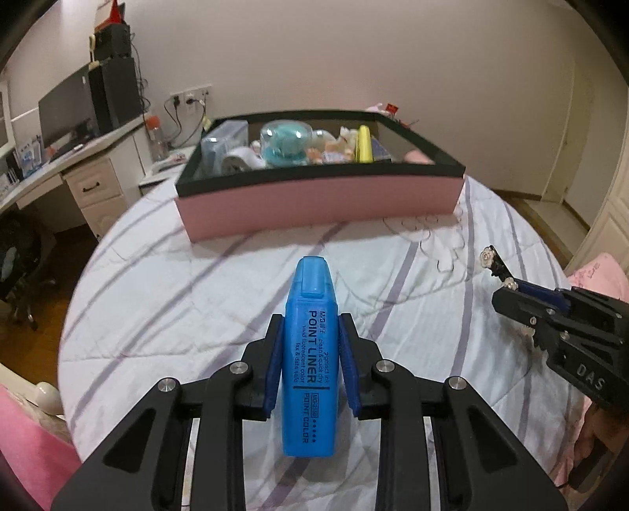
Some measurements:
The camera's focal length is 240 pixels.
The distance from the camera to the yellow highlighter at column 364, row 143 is 233 millimetres.
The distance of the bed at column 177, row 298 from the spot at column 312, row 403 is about 120 millimetres.
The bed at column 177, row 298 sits 152 millimetres from the camera.
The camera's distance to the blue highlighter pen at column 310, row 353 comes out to 98 millimetres.
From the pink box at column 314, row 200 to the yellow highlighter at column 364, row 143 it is 99 millimetres.
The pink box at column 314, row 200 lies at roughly 197 millimetres from the camera.
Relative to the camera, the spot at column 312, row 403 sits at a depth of 87 millimetres.
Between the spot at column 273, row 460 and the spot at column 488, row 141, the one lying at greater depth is the spot at column 488, row 141.
